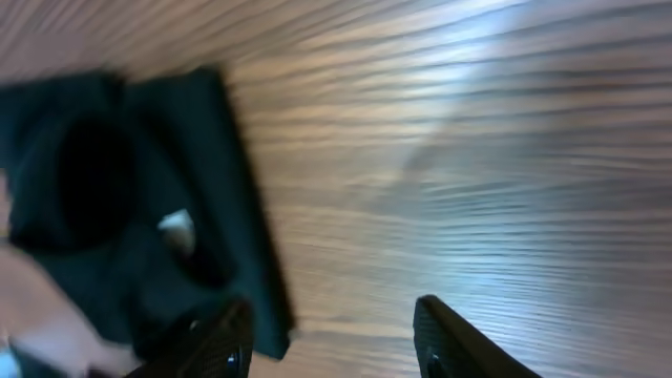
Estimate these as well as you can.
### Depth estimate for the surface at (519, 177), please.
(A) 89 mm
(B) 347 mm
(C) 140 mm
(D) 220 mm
(C)

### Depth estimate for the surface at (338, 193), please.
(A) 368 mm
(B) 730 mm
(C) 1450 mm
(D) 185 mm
(D)

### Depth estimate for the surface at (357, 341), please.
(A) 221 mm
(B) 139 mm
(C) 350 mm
(A)

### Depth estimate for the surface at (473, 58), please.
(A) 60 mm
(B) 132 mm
(B)

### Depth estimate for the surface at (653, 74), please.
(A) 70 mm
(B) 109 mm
(B)

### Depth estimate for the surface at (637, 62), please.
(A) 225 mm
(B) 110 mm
(B)

